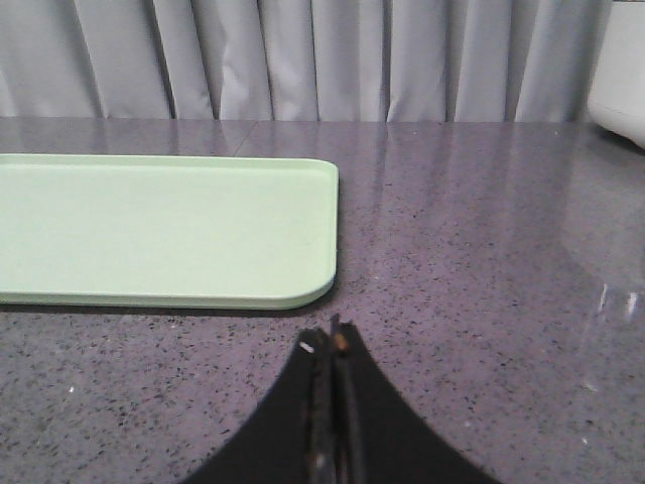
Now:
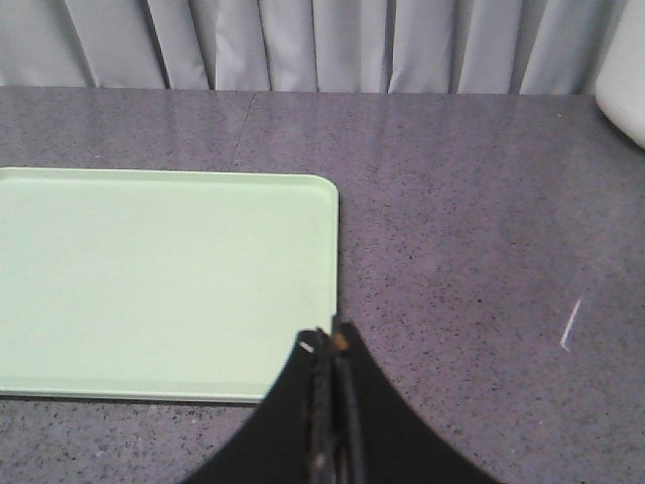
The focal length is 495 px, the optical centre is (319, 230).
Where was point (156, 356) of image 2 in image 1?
[137, 279]
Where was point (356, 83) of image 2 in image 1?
[355, 112]
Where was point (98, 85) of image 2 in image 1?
[106, 115]
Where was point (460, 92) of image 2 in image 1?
[456, 120]
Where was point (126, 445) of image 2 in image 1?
[92, 344]
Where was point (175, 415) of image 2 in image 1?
[152, 322]
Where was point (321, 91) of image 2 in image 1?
[322, 120]
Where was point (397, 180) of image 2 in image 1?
[398, 171]
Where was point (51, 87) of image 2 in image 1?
[61, 118]
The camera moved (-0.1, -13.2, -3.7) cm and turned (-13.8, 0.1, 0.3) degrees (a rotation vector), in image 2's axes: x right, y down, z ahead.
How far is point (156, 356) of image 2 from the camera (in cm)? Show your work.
Match in image 1: (137, 279)
Lens distortion: small
Corrected for the turn = (137, 279) rotated by (13.8, -0.1, -0.3) degrees = (135, 160)
Disparity in y = 160 - 356 = -196 px
Pixels from centre = 160 - 230 = -70 px
Depth = (focal length * move down - pixels from centre * move ahead) / disparity = (495 * (-13.2) - (-70) * (-3.7)) / (-196) = (-6534 - 259) / (-196) = -6793 / (-196) = 34.7 cm
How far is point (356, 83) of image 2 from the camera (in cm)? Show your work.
Match in image 1: (355, 112)
Lens distortion: small
Corrected for the turn = (355, 112) rotated by (13.8, -0.1, -0.3) degrees = (356, -25)
Disparity in y = -25 - 83 = -108 px
Pixels from centre = -25 - 230 = -255 px
Depth = (focal length * move down - pixels from centre * move ahead) / disparity = (495 * (-13.2) - (-255) * (-3.7)) / (-108) = (-6534 - 943.5) / (-108) = -7477.5 / (-108) = 69.2 cm
